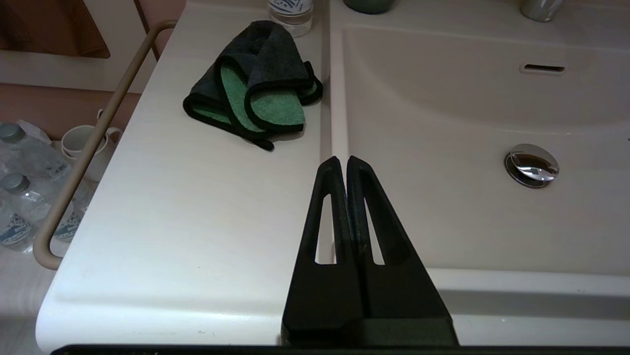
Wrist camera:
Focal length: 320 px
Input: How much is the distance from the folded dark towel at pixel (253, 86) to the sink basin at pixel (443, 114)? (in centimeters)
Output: 30 centimeters
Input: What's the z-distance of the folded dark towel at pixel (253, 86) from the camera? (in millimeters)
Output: 341 millimeters
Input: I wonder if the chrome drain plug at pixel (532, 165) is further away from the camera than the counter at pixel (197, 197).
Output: yep
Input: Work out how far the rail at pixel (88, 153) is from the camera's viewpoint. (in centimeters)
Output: 35 centimeters
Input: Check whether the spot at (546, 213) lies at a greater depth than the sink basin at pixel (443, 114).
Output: nope
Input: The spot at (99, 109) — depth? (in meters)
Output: 0.74 meters
